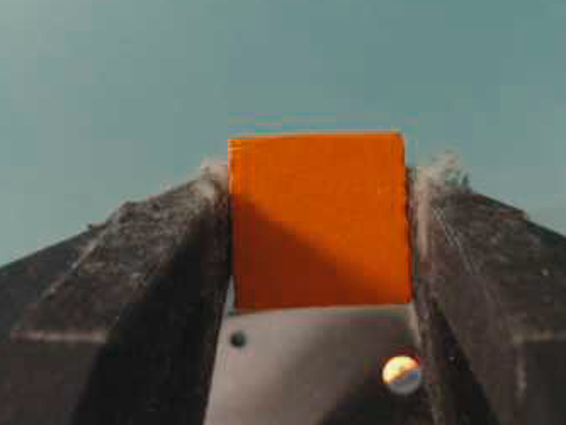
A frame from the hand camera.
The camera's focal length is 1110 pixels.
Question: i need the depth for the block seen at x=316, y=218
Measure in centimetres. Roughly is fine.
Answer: 16

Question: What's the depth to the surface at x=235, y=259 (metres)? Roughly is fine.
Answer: 0.16

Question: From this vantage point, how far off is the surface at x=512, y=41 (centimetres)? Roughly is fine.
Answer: 32

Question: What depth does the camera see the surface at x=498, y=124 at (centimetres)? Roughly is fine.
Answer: 33

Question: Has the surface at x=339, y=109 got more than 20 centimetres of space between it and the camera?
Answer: Yes.

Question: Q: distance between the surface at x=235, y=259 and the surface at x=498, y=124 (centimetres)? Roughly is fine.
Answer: 19

